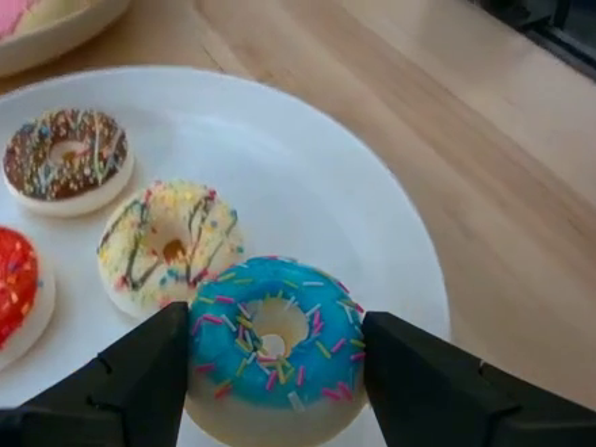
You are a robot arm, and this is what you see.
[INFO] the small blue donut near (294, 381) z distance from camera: 3.7 inches
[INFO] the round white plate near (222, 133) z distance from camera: 6.9 inches
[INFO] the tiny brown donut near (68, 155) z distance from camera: 6.4 inches
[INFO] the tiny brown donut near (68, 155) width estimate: 1.8 inches
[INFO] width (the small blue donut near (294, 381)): 1.5 inches
